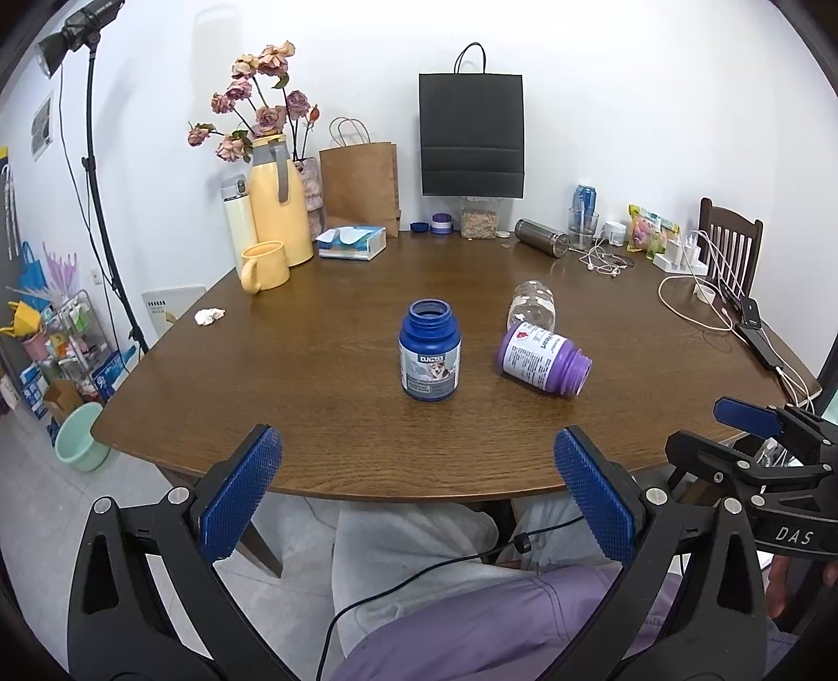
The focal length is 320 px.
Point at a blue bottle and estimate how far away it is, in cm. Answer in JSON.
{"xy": [430, 351], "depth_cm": 30.7}
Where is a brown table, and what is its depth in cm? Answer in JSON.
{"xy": [313, 366], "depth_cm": 39.7}
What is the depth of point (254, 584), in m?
0.694
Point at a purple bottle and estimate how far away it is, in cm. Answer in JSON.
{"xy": [539, 357], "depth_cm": 32.0}
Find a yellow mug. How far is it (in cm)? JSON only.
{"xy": [264, 264], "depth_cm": 57.2}
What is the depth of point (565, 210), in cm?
85.7
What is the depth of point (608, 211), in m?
0.843
